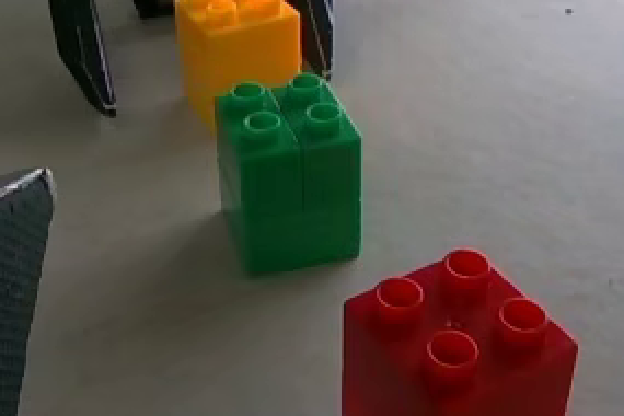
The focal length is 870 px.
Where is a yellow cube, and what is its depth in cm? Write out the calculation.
Position in the image: (237, 29)
Opposite edges: (183, 59), (299, 41)
Apparent size = sqrt((299 - 183)^2 + (59 - 41)^2) = 117 px
Physical size ≈ 3.8 cm
Distance from the camera = focal length * physical size / apparent size = 870 * 3.8 / 117 = 28.3 cm
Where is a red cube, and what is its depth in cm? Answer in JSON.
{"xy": [456, 364], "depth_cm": 15.0}
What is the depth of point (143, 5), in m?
0.341
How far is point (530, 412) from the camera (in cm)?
15.2
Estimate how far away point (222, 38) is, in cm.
26.0
